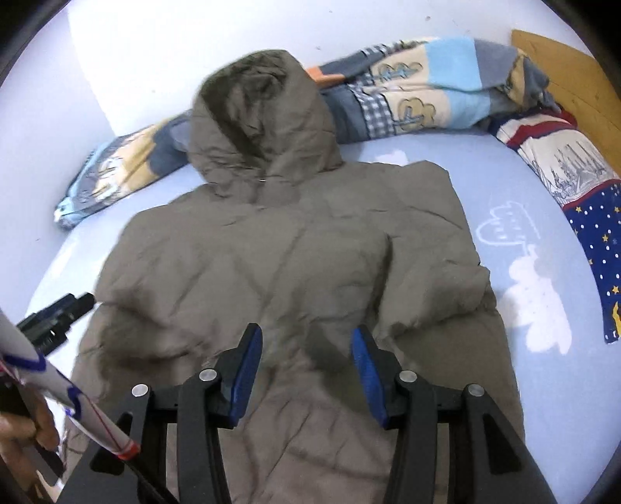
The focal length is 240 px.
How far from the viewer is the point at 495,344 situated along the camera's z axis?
147 millimetres

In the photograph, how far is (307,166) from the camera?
332 mm

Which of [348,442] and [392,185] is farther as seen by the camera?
[392,185]

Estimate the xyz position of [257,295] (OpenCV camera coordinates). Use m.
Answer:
(-0.037, 0.021, 0.175)

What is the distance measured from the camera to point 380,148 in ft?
1.316

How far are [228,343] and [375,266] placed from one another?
0.128m

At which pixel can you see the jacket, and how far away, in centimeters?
(291, 252), 18.7 centimeters

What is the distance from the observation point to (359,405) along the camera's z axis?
15.2cm

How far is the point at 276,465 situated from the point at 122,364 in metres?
0.174

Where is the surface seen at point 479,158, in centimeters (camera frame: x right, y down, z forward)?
(33.4, -21.0, 33.4)

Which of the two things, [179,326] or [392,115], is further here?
[392,115]

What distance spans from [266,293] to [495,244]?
10.32 inches

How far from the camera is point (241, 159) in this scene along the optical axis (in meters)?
0.353

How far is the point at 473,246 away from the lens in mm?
191

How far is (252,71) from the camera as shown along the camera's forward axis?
34.2cm

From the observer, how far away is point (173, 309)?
178mm

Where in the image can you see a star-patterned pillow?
(590, 209)

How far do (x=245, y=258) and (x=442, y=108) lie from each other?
480mm

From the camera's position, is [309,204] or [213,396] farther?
[309,204]

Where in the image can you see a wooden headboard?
(562, 65)
